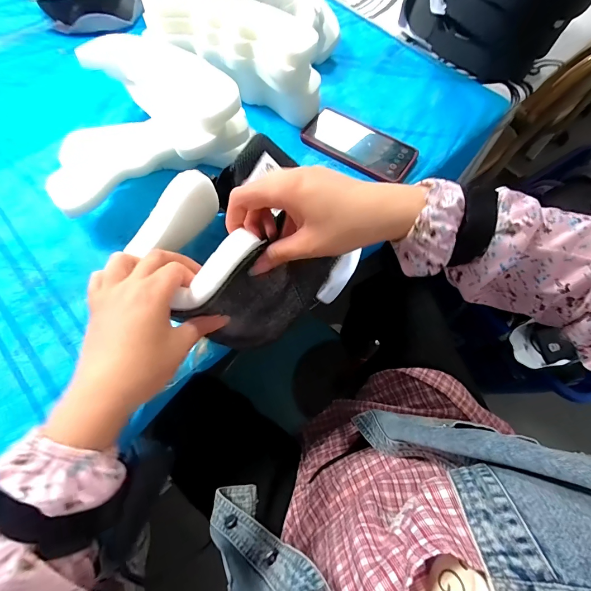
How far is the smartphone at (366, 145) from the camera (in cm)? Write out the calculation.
Opposite edges: (308, 122), (410, 171)
Real span across the view ≈ 16.8 cm
Apparent span = √((410 - 308)² + (171 - 122)²) = 113 px
Focal length ≈ 330 px
Distance = focal length × real span / apparent span = 330 × 16.8 / 113 = 49.1 cm
